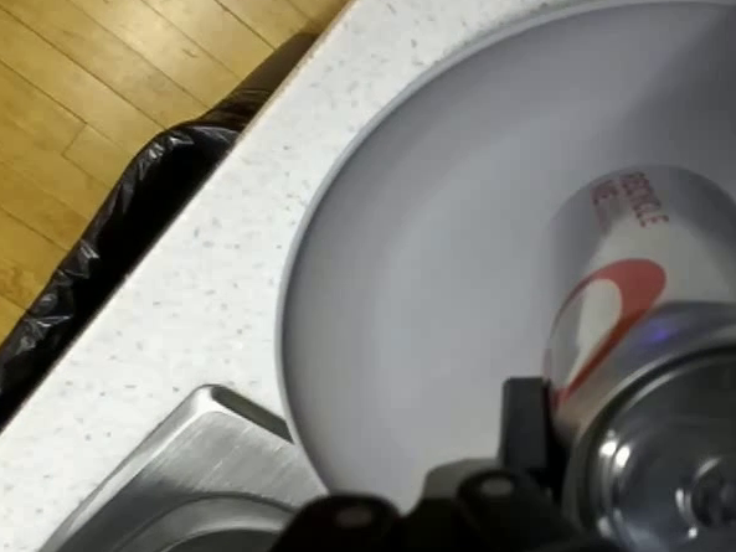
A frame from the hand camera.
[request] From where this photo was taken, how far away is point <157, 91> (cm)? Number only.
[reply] 121.5
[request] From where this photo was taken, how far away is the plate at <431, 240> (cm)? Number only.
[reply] 31.6
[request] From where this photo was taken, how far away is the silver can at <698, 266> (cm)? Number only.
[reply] 15.4
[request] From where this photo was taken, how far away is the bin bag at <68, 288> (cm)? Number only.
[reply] 75.4
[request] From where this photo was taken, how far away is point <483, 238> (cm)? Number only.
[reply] 31.4
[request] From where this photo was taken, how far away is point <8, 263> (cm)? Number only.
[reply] 134.9
